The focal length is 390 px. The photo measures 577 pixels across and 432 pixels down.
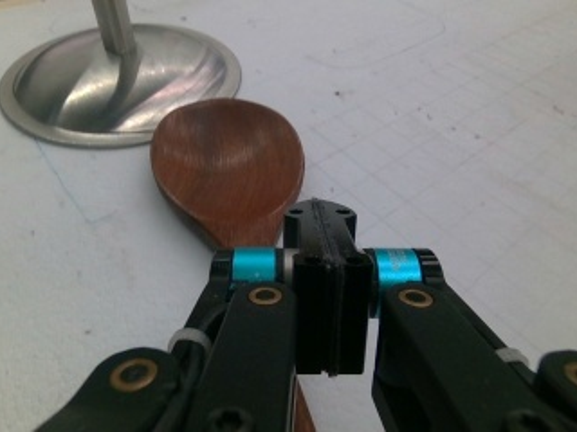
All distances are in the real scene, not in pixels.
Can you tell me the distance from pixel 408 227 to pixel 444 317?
0.414ft

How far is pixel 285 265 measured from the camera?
78 millimetres

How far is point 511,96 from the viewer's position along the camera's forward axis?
27.0 centimetres

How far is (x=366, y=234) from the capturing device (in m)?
0.180

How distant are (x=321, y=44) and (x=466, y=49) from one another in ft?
0.379

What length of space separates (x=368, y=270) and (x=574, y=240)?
0.167 metres

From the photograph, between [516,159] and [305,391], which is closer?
[305,391]

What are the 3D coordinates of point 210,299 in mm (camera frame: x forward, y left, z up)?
(74, 15, -16)

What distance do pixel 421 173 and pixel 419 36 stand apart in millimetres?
171

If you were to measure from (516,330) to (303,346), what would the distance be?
0.387 feet

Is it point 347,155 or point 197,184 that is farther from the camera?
point 347,155

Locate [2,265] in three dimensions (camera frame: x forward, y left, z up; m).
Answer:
(0.156, 0.117, -0.020)

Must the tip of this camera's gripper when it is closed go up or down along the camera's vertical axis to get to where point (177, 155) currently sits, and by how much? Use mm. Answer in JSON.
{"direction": "up", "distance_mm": 37}

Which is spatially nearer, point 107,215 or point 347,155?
point 107,215

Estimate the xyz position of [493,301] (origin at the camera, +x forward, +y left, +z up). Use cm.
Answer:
(16.2, -8.4, -3.5)

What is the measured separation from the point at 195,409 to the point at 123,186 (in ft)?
0.537

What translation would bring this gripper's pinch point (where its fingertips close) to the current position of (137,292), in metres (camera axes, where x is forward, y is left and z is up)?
(0.038, 0.066, -0.023)

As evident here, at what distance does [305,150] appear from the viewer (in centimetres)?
21.6

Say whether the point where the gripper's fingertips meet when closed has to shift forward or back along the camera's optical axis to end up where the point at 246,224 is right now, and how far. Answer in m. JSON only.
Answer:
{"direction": "forward", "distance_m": 0.057}

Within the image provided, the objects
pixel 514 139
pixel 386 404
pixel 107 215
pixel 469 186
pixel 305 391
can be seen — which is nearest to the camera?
pixel 386 404

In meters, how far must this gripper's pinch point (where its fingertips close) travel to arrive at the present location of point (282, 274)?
0.037

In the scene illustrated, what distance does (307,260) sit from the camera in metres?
0.075

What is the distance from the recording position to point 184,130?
19.7 cm

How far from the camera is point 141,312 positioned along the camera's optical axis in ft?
0.483

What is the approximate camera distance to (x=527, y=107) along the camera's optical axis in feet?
0.860

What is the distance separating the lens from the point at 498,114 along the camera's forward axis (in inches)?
9.97

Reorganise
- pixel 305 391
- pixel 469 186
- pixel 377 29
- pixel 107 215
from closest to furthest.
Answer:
pixel 305 391, pixel 107 215, pixel 469 186, pixel 377 29
